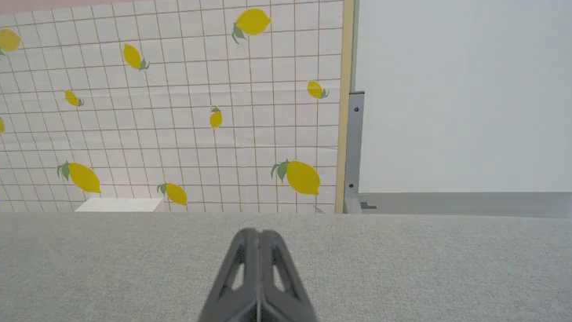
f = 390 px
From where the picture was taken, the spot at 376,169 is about 113.4 cm away.
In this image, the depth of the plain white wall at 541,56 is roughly 101.4 cm.
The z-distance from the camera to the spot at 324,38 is 85.4 cm.
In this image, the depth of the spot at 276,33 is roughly 85.6 cm.
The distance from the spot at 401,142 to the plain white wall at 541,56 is 36.9 cm.
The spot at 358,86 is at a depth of 105.8 cm.
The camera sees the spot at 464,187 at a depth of 113.7 cm.
